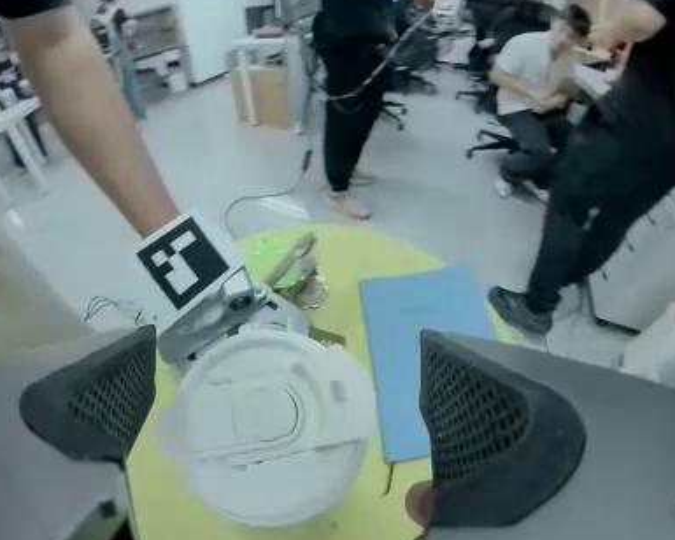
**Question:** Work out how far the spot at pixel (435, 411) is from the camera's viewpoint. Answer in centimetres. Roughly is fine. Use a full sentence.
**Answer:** Relative to the camera, the spot at pixel (435, 411) sits at a depth of 8 centimetres.

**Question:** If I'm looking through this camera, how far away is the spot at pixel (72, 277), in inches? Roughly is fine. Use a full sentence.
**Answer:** The distance between the lens and the spot at pixel (72, 277) is 41 inches.

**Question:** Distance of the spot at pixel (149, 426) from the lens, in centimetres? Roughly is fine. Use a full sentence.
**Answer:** Relative to the camera, the spot at pixel (149, 426) sits at a depth of 24 centimetres.

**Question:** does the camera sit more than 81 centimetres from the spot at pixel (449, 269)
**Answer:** nope

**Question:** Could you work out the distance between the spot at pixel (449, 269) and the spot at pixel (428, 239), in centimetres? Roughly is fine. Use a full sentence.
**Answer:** The direct distance between the spot at pixel (449, 269) and the spot at pixel (428, 239) works out to 108 centimetres.

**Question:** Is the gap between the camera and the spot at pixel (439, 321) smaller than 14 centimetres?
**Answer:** nope

